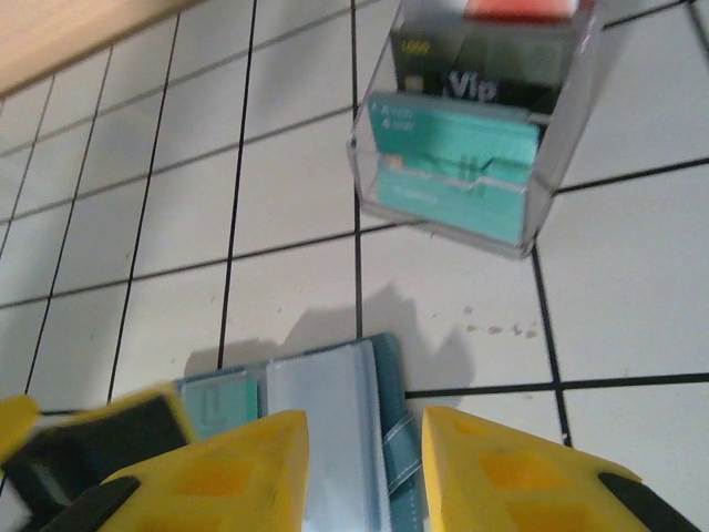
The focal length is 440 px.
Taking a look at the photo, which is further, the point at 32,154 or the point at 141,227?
the point at 32,154

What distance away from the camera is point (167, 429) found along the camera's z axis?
16.3 cm

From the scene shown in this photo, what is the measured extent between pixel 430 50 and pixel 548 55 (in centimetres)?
5.9

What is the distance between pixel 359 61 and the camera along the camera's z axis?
12.82 inches

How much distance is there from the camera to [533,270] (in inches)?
8.83

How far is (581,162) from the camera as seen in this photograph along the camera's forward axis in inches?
9.16

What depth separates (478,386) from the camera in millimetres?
217

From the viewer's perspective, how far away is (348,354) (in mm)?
250

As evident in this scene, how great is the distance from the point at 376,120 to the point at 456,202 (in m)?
0.063

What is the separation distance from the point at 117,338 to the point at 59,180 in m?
0.221

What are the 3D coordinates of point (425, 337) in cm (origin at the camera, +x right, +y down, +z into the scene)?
(3.9, 3.6, 23.6)

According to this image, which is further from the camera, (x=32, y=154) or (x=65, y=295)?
(x=32, y=154)

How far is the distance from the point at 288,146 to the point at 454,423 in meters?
0.282

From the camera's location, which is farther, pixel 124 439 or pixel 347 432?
pixel 347 432

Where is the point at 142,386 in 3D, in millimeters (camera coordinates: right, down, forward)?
(-150, 82, 308)

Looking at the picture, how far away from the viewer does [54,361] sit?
14.00 inches

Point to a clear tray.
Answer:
(441, 225)

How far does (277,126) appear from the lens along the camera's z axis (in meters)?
0.339
